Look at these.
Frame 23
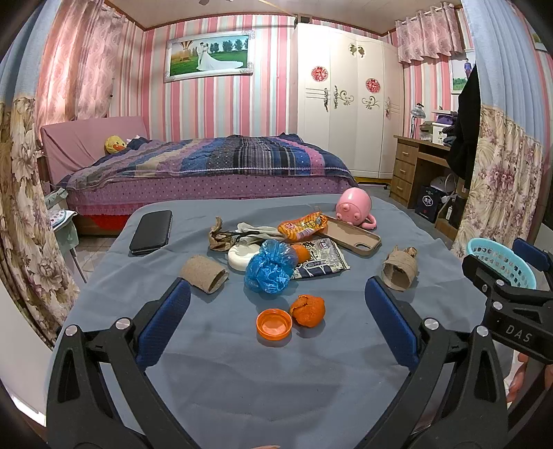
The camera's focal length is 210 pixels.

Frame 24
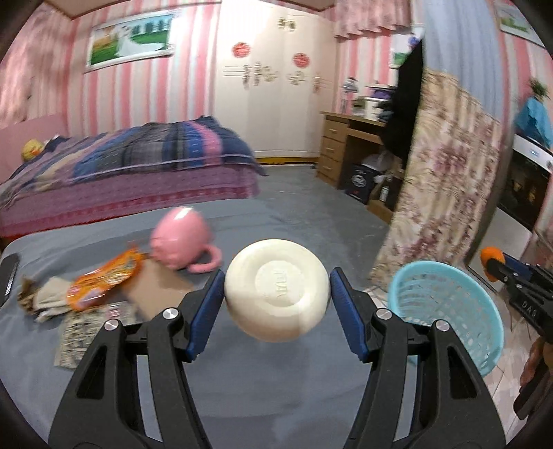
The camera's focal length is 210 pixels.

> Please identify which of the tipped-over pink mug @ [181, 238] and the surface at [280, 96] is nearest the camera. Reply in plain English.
The tipped-over pink mug @ [181, 238] and the surface at [280, 96] differ in depth, and the closer of them is the tipped-over pink mug @ [181, 238].
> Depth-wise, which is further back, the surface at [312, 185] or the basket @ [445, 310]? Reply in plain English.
From the camera's viewpoint, the farther of the surface at [312, 185] and the basket @ [445, 310] is the surface at [312, 185].
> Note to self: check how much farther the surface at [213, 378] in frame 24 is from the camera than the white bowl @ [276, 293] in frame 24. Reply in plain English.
The depth of the surface at [213, 378] in frame 24 exceeds that of the white bowl @ [276, 293] in frame 24 by 0.057 metres.
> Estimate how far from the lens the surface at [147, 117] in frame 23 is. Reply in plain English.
Relative to the camera, the surface at [147, 117] in frame 23 sits at a depth of 2.563 metres.
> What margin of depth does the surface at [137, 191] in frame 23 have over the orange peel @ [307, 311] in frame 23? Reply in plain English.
The depth of the surface at [137, 191] in frame 23 minus the depth of the orange peel @ [307, 311] in frame 23 comes out to 0.888 metres.
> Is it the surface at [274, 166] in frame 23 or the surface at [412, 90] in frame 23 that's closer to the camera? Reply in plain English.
Between the surface at [412, 90] in frame 23 and the surface at [274, 166] in frame 23, the nearer to the camera turns out to be the surface at [274, 166] in frame 23.
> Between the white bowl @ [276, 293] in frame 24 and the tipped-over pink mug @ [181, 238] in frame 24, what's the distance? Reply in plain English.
The distance of the white bowl @ [276, 293] in frame 24 from the tipped-over pink mug @ [181, 238] in frame 24 is about 0.205 metres.
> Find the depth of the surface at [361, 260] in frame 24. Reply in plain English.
Looking through the camera, the surface at [361, 260] in frame 24 is about 1.131 metres away.
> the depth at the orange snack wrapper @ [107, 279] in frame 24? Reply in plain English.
The orange snack wrapper @ [107, 279] in frame 24 is at a depth of 0.212 metres.
